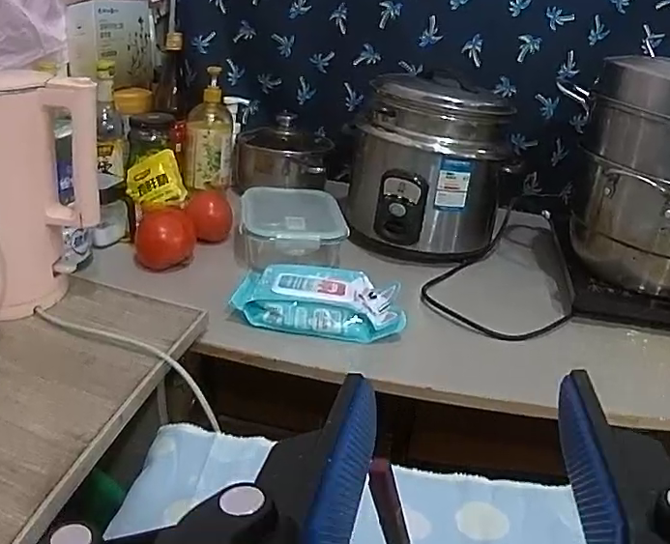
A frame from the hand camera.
Query: 100 cm: is the pink kettle at [10, 194] farther than that from the camera?
Options: Yes | No
Result: No
Query: Of the light blue patterned cloth at [483, 523] and the rice cooker at [430, 180], which is a longer way from the camera?
Options: the light blue patterned cloth | the rice cooker
Result: the rice cooker
Query: Which is the far one, the wipes pack at [314, 300] or the surface at [371, 169]?
Options: the surface at [371, 169] | the wipes pack at [314, 300]
Result: the surface at [371, 169]
